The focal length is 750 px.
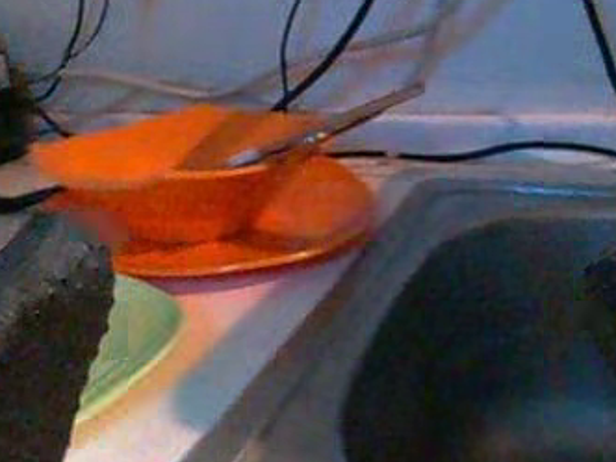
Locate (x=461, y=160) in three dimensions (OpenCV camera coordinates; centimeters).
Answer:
(12.1, -5.7, 58.8)

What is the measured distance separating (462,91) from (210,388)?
36.5 cm

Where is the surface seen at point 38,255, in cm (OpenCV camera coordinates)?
(-3.1, 0.3, 8.3)

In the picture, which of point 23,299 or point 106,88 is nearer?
point 23,299

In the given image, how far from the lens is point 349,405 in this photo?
1.004ft

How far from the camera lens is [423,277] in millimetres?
430

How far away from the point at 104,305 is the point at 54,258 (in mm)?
14

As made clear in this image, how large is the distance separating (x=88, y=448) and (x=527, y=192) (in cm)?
35.3

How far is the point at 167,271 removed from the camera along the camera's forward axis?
1.350ft

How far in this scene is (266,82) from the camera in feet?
2.048

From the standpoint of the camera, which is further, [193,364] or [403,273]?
[403,273]

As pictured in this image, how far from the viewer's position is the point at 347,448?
0.925 feet

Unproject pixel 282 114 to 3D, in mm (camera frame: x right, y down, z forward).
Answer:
(-19, -87, 543)

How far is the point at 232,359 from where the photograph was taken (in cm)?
33.7

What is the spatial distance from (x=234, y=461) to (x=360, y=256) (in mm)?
194

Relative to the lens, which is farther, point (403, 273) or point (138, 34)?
point (138, 34)

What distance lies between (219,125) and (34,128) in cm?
27.4

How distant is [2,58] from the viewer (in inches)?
27.59

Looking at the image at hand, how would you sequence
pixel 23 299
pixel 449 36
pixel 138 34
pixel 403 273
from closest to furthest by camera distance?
pixel 23 299 → pixel 403 273 → pixel 449 36 → pixel 138 34

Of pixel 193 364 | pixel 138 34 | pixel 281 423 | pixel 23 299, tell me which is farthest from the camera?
pixel 138 34

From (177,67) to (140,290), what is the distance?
339 millimetres

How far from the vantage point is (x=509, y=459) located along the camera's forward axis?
48.8 centimetres

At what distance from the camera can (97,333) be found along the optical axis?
0.309 ft
